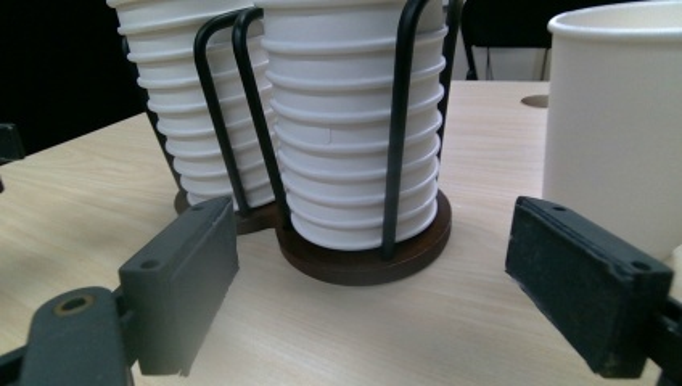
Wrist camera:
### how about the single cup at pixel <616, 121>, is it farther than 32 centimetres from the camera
No.

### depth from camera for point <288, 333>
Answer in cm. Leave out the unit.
15.9

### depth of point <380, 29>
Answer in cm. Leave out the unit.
12.9

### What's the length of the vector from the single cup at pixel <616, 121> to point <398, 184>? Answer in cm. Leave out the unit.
9.0

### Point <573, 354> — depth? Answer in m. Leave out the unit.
0.134

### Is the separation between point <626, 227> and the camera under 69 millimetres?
No.

